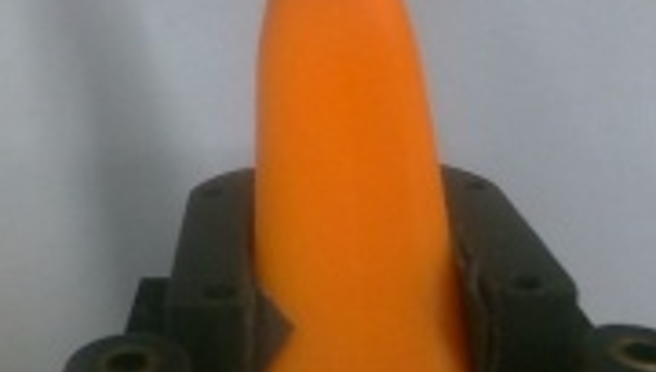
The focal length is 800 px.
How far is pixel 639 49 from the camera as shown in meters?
0.23

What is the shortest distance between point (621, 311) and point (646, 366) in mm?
114

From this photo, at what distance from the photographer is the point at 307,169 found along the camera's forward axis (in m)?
0.08

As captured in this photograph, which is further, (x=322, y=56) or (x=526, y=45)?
(x=526, y=45)

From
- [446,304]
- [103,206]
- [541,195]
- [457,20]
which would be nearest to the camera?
[446,304]

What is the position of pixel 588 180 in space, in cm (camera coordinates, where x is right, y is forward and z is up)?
(6.2, 19.6, 0.1)

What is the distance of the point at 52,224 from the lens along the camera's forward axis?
14.8 cm

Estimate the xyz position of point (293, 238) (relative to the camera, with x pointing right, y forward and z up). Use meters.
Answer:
(-0.004, 0.084, -0.006)

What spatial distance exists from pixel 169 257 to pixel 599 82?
12.8 cm

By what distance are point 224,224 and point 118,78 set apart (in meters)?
0.09

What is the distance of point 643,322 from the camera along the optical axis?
178mm

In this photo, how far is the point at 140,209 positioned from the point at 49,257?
20 mm

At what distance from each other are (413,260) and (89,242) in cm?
8.5

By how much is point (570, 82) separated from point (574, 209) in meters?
0.04

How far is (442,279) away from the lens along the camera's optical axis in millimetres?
83

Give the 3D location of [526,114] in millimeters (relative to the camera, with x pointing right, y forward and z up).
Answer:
(49, 202, 18)

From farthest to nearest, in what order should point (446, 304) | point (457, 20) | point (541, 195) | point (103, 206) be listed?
point (457, 20) > point (541, 195) > point (103, 206) > point (446, 304)

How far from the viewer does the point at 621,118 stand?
212mm

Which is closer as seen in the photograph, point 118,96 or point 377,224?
point 377,224

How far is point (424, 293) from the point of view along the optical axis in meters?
0.08

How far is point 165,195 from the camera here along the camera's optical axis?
15.9cm

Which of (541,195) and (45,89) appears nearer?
(45,89)

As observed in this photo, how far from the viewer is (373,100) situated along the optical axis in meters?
0.09
